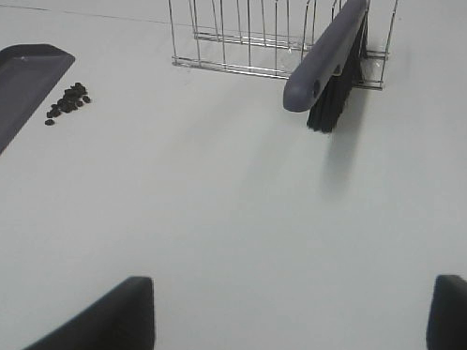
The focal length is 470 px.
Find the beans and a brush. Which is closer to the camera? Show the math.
Beans: pixel (67, 100), depth ≈ 59.9 cm
Brush: pixel (329, 56), depth ≈ 45.6 cm
Depths: 45.6 < 59.9
Closer to the camera: brush
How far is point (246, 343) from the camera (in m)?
0.380
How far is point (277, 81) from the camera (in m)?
0.654
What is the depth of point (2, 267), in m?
0.424
